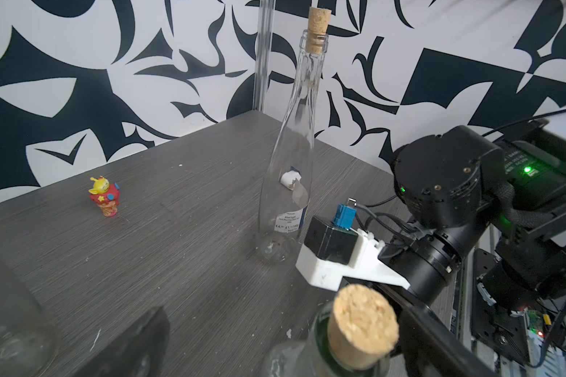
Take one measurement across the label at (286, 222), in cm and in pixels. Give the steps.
Physical span ≈ 4.2 cm
Opposite edges: (274, 226), (303, 218)
Span in pixels = sqrt((303 - 274)^2 + (226 - 218)^2) = 30 px
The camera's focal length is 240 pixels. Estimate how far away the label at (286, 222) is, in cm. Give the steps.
Depth = focal length * physical span / span in pixels = 240 * 4.2 / 30 = 33.6 cm
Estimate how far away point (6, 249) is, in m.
0.367
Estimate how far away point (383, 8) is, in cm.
59.8
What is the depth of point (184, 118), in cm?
69.8
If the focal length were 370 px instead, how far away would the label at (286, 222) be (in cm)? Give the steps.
Depth = focal length * physical span / span in pixels = 370 * 4.2 / 30 = 51.8 cm
